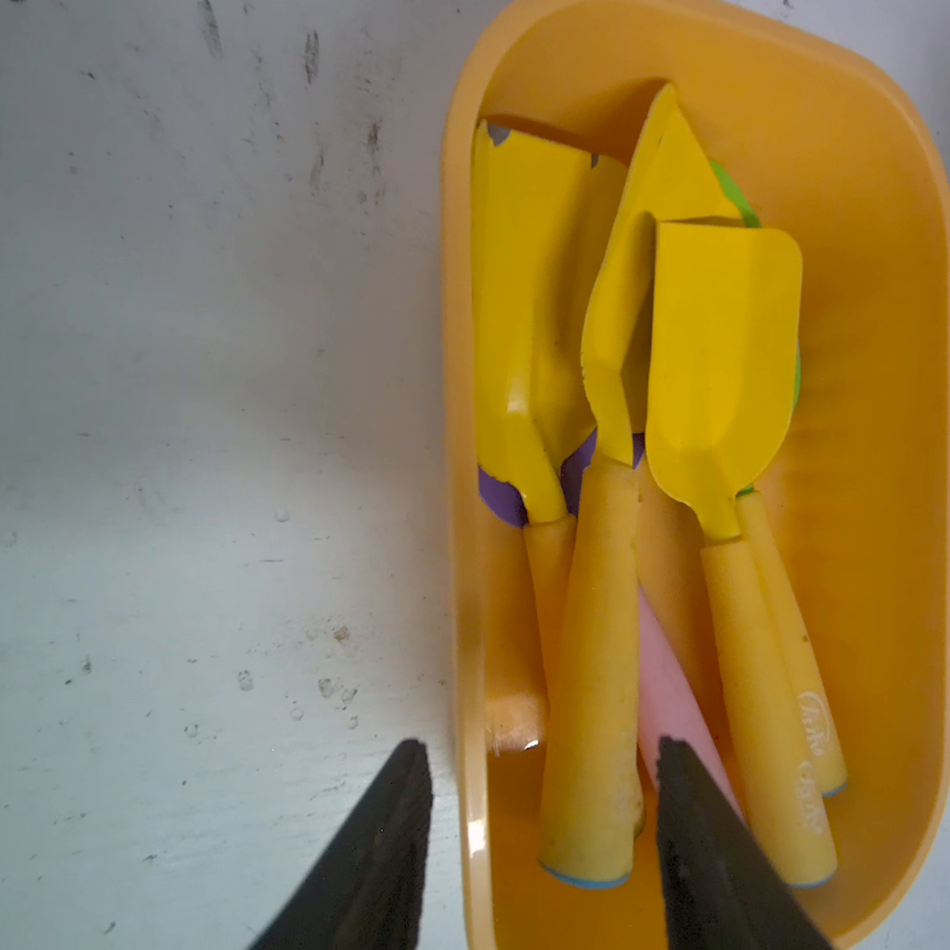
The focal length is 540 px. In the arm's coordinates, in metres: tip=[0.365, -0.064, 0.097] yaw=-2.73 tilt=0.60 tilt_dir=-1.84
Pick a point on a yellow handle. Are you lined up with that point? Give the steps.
Yellow handle: at (590, 697)
Going straight down, the gripper lands at: (447, 625)
Gap right in the image ≈ 0.028 m
Gap up in the image ≈ -0.010 m
Image right, in the arm's axes = (cos(yaw), sin(yaw)) = (cos(-2.73), sin(-2.73)) = (-0.916, -0.400)
Image up, in the arm's axes = (-sin(yaw), cos(yaw)) = (0.400, -0.916)
Move = gap right × image right + gap up × image up = 0.028 × (-0.916, -0.400) + (-0.010) × (0.400, -0.916) = (-0.030, -0.002) m
Goal = tip + move = (0.365, -0.064) + (-0.030, -0.002) = (0.335, -0.066) m
Length of the move = √((-0.030)² + (-0.002)²) = 0.030 m
Lined up (within 0.02 m)? 0.030 ≥ 0.02, so no
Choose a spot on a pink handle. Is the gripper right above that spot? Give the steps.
Pink handle: at (665, 690)
Going straight down, the gripper lands at: (447, 625)
Gap right in the image ≈ 0.063 m
Gap up in the image ≈ -0.019 m
Image right, in the arm's axes = (cos(yaw), sin(yaw)) = (cos(-2.73), sin(-2.73)) = (-0.916, -0.400)
Image up, in the arm's axes = (-sin(yaw), cos(yaw)) = (0.400, -0.916)
Move = gap right × image right + gap up × image up = 0.063 × (-0.916, -0.400) + (-0.019) × (0.400, -0.916) = (-0.065, -0.008) m
Goal = tip + move = (0.365, -0.064) + (-0.065, -0.008) = (0.300, -0.072) m
Length of the move = √((-0.065)² + (-0.008)²) = 0.065 m
Lined up (within 0.02 m)? 0.065 ≥ 0.02, so no
